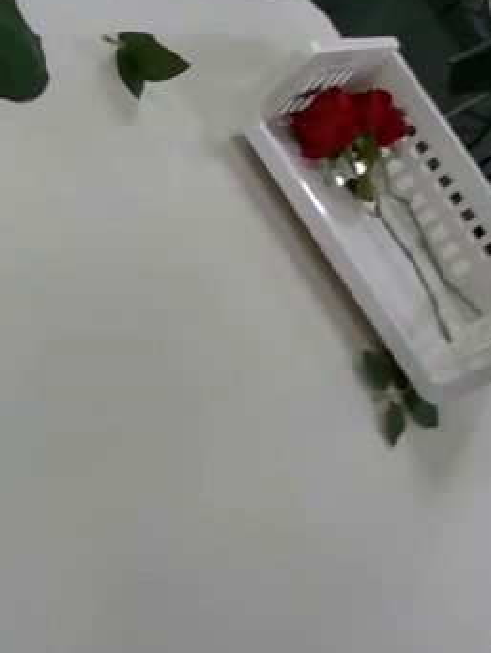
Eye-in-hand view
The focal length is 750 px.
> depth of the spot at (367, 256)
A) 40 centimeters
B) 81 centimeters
B)
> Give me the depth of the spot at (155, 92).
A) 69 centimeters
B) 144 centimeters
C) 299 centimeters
A)
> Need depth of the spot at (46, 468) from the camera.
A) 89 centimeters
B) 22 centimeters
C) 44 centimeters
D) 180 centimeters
C)
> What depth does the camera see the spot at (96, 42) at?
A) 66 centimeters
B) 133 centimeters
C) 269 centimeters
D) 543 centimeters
A)
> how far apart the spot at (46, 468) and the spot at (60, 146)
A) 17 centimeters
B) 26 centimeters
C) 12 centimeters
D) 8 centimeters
B)
